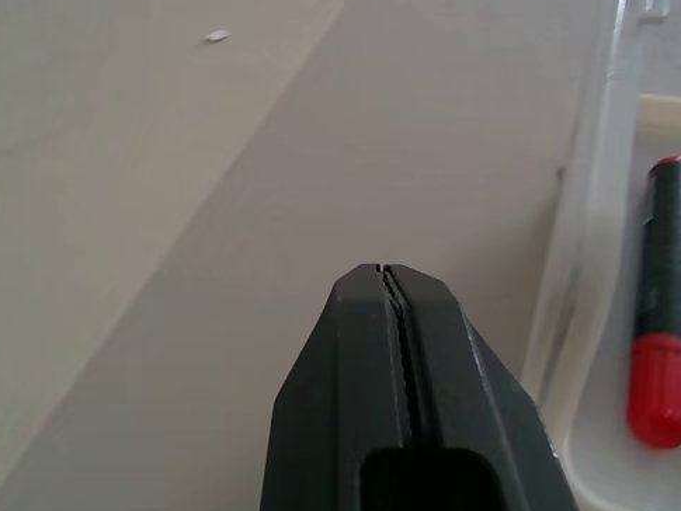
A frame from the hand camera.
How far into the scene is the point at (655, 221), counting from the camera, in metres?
0.195 metres.

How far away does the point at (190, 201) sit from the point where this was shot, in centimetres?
26.2 centimetres.

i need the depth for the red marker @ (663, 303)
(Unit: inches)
6.7 inches.

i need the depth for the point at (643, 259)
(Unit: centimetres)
19.0 centimetres.

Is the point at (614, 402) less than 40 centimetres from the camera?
Yes.

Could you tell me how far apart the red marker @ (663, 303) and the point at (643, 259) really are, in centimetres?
2.4 centimetres.

